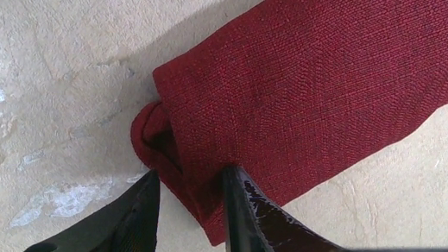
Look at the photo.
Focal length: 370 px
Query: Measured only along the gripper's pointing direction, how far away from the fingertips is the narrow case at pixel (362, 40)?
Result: 3cm
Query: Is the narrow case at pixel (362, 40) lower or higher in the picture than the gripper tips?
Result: higher
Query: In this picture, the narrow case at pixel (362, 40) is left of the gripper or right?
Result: right
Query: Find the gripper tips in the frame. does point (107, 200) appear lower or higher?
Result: lower
